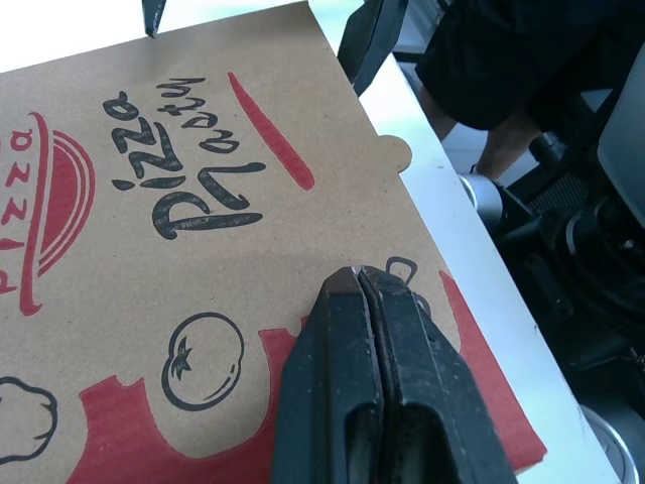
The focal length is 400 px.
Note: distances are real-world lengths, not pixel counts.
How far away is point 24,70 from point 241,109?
0.09m

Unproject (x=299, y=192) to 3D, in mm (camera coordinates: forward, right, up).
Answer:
(119, -7, 14)

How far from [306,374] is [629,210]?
0.30 meters

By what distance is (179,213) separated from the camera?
115 mm

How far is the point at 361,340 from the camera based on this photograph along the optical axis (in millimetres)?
66

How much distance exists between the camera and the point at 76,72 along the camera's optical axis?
0.15 metres

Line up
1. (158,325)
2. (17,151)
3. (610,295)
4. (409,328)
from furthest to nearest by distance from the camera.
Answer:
(610,295) > (17,151) > (158,325) > (409,328)

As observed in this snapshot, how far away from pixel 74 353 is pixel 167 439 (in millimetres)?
32

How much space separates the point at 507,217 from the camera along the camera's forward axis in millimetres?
403

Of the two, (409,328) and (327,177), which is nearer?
(409,328)

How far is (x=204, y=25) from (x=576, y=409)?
0.868 ft

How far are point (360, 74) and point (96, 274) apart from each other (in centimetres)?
12.6

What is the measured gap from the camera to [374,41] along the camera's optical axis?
0.17m

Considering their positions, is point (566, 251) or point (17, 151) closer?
point (17, 151)

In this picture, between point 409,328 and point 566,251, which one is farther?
point 566,251

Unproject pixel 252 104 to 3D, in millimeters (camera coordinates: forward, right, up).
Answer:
(137, -24, 47)

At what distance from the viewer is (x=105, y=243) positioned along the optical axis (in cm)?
11.4

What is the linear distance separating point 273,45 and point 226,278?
0.313 feet

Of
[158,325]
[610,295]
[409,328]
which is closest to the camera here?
[409,328]

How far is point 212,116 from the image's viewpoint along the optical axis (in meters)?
0.13

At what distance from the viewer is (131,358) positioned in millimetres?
94

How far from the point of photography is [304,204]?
0.383 ft

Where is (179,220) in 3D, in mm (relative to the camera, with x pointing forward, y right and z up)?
(114, -41, 6)
